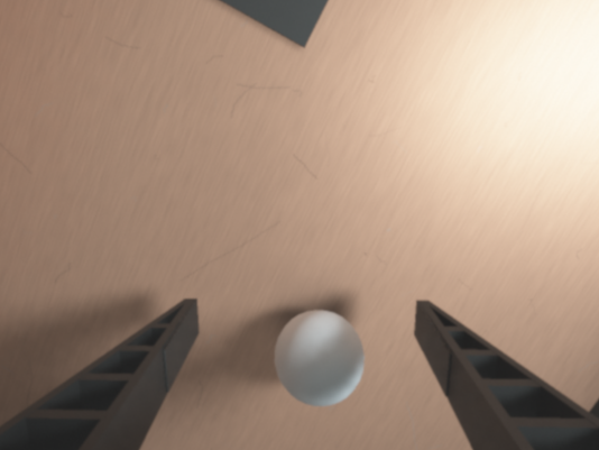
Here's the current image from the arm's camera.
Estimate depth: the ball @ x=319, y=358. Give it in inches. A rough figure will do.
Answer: It's 7 in away.
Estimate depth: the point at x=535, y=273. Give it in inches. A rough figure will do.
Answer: It's 8 in away.
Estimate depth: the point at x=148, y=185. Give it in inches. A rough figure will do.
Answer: It's 7 in away.
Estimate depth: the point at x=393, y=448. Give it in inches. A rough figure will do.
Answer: It's 9 in away.
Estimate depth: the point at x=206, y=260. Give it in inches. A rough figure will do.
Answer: It's 8 in away.
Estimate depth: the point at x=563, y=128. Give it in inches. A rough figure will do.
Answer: It's 7 in away.
